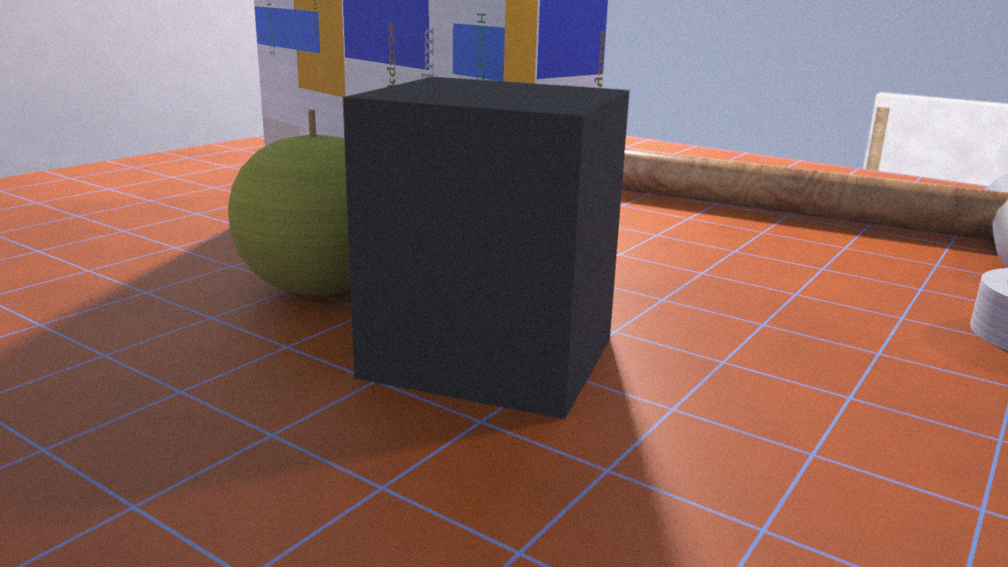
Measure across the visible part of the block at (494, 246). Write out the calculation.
True size ≈ 8.7 cm
Opposite edges: (348, 235), (615, 256)
Size in pixels = √((615 - 348)² + (256 - 235)²) = 268 px
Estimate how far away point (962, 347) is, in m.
0.293
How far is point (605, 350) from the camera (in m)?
0.283
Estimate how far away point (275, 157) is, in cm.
29.7
